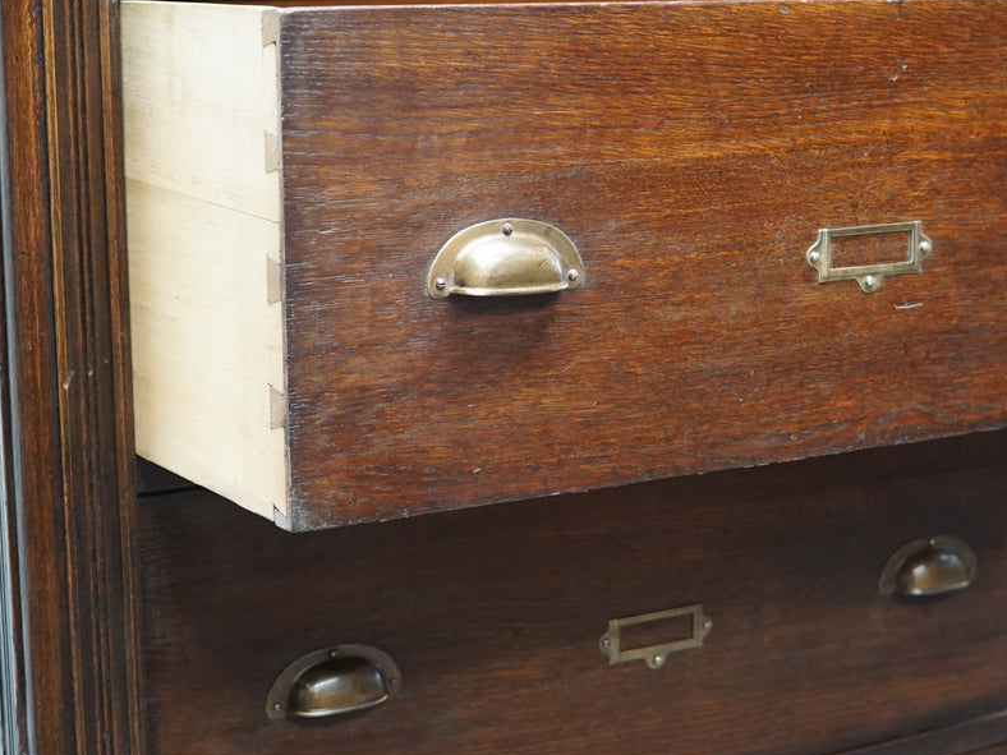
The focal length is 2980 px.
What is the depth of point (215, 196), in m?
1.616
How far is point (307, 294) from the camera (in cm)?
154.2
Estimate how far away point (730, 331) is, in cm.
168.1
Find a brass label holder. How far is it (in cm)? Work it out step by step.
Position in the image: (869, 268)
Endpoints: (807, 261), (933, 245)
Size in the image = √((933 - 807)² + (261 - 245)²) = 127 px
Actual size ≈ 7.4 cm
Distance = focal length · actual size / size in the image = 2980 · 7.4 / 127 = 173.6 cm
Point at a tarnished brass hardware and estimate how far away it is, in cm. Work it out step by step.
Position in the image: (505, 261)
Endpoints: (430, 266), (580, 256)
Size in the image = √((580 - 430)² + (266 - 256)²) = 150 px
Actual size ≈ 8.1 cm
Distance = focal length · actual size / size in the image = 2980 · 8.1 / 150 = 160.9 cm
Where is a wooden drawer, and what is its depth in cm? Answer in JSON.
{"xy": [686, 235], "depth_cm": 165.8}
